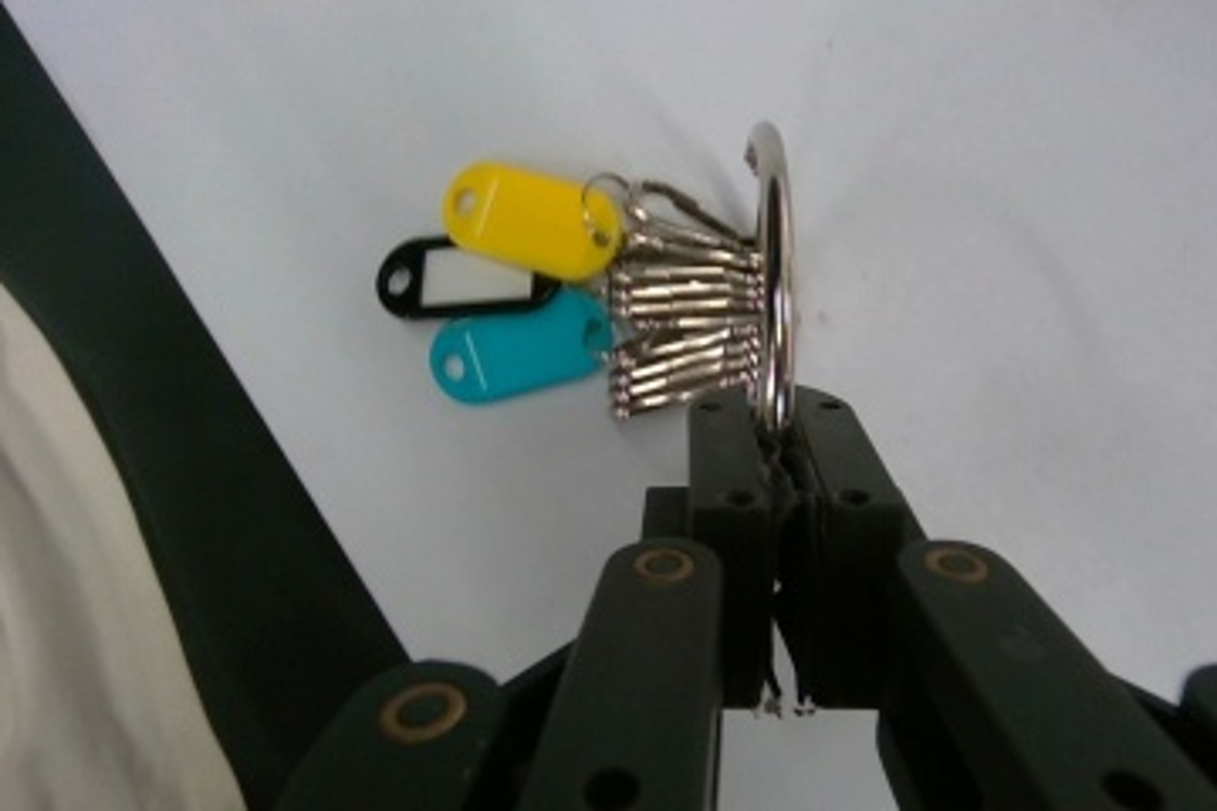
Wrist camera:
Q1. check: width of the yellow tag near x=515, y=221 < 4 centimeters? Reply YES or NO.
A1. YES

Q2. What's the minimum gripper opening that fits around the teal tag near x=502, y=356, in centimetres? Just the number.
A2. 1.9

Q3. How much is the distance from the yellow tag near x=515, y=221 to the teal tag near x=502, y=356, in centimetres? Just the number.
A3. 3.3

